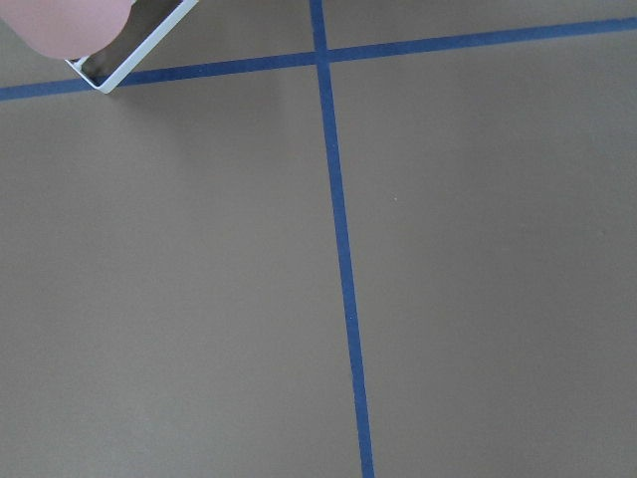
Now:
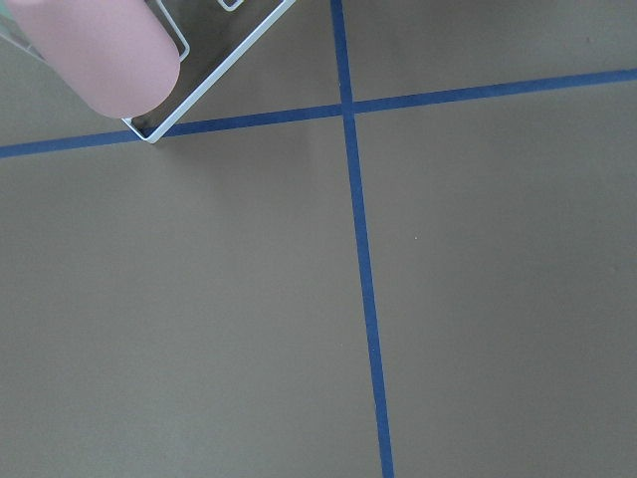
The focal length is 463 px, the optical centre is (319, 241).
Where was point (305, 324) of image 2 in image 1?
[276, 290]
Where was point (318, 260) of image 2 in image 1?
[291, 222]
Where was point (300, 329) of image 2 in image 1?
[271, 296]
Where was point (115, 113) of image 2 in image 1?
[59, 51]
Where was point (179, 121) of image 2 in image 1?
[136, 69]
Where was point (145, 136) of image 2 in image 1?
[98, 85]
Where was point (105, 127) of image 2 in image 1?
[53, 76]
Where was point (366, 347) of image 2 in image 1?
[342, 314]
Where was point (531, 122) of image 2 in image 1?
[518, 74]
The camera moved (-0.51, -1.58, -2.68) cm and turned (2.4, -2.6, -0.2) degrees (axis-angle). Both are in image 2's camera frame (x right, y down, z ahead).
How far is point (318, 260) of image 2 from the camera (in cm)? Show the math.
In image 1: (291, 222)
Lens distortion: small
With the camera's turn undone = (291, 222) rotated by (-2.4, 2.6, 0.2) degrees = (312, 241)
Shift in y = 241 - 260 = -19 px
Pixels from centre = 241 - 241 = 0 px
Depth = (focal length · move down - pixels from centre · move ahead) / shift = (463 · (-1.58) - 0 · (-2.68)) / (-19) = (-731.54 - 0) / (-19) = -731.54 / (-19) = 38.5 cm
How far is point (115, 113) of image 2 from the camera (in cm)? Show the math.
In image 1: (59, 51)
Lens distortion: small
With the camera's turn undone = (59, 51) rotated by (-2.4, 2.6, 0.2) degrees = (90, 77)
Shift in y = 77 - 113 = -36 px
Pixels from centre = 77 - 241 = -164 px
Depth = (focal length · move down - pixels from centre · move ahead) / shift = (463 · (-1.58) - (-164) · (-2.68)) / (-36) = (-731.54 - 439.52) / (-36) = -1171.06 / (-36) = 32.5 cm
